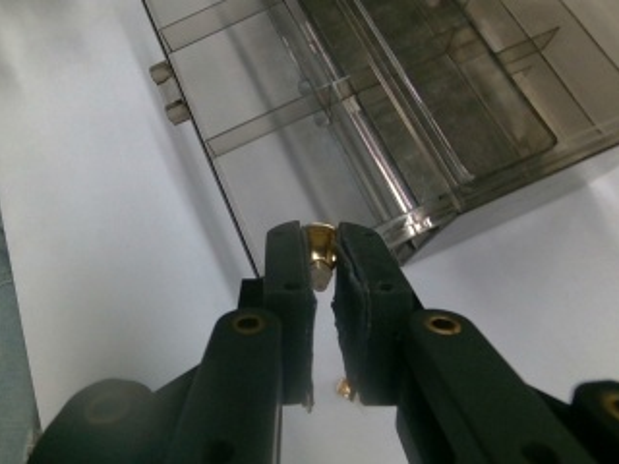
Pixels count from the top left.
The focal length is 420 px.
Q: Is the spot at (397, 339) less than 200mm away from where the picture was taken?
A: yes
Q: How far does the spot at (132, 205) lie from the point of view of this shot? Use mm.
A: 272mm
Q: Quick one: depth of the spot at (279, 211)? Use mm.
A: 269mm
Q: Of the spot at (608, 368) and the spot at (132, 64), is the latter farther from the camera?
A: yes
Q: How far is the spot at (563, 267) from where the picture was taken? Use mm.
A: 257mm
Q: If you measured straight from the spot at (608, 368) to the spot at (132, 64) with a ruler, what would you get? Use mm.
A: 362mm
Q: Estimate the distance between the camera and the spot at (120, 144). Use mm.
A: 285mm
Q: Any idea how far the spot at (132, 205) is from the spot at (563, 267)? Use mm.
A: 270mm
